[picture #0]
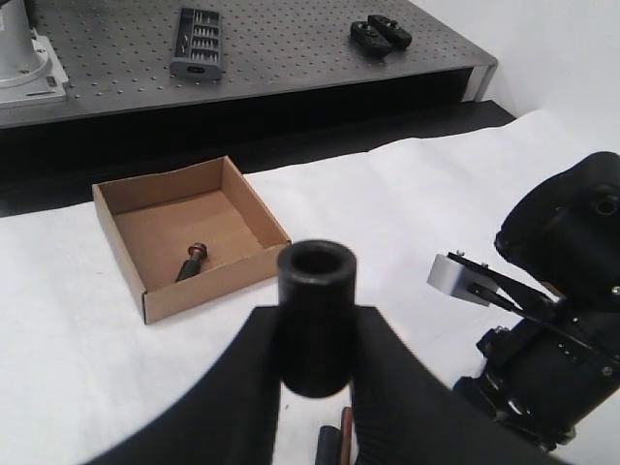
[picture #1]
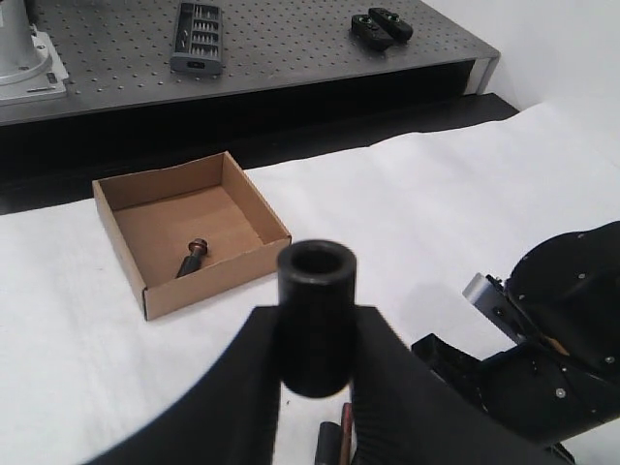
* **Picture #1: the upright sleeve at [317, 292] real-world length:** 0.037 m
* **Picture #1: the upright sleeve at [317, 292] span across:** 0.017 m
